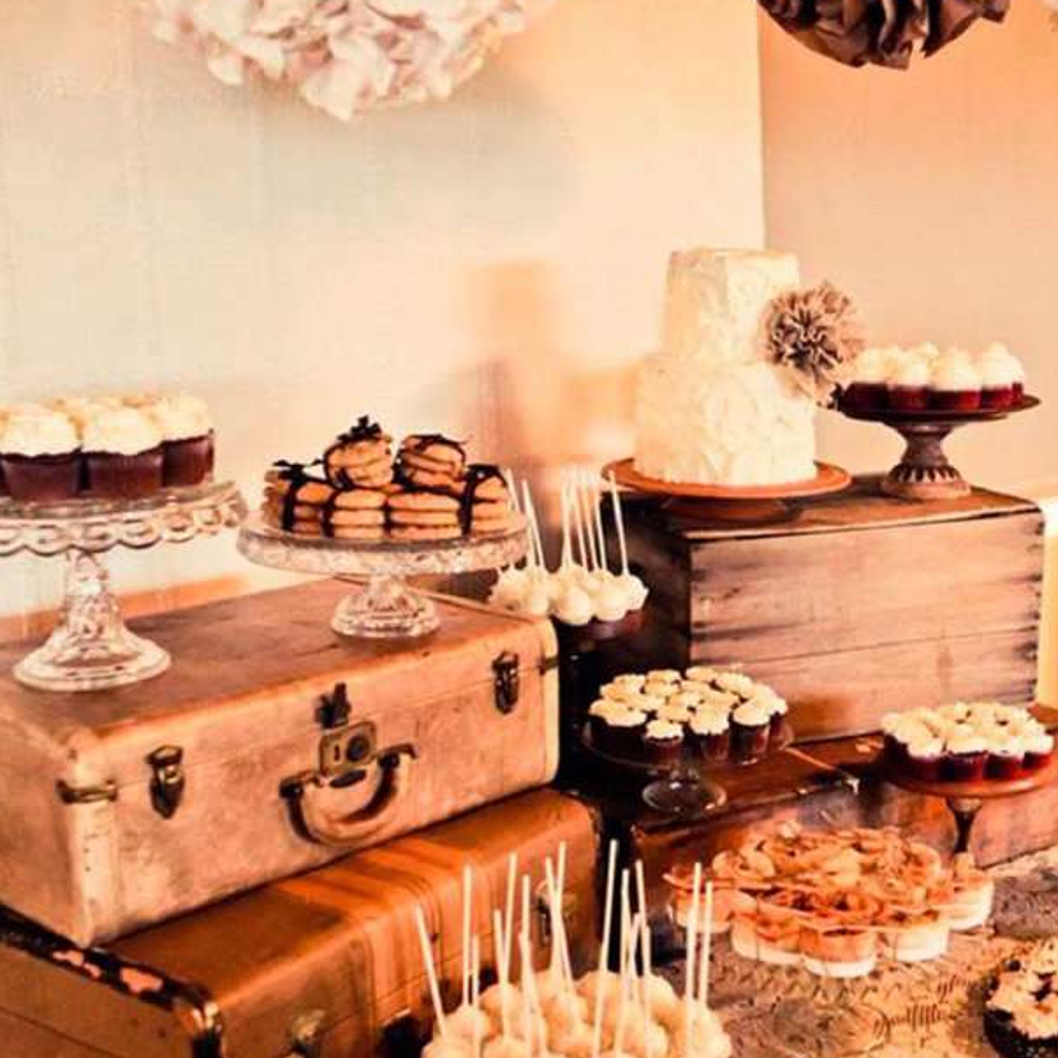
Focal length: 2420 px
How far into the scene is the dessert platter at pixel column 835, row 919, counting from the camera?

212 centimeters.

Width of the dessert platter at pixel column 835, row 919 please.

28 centimeters.

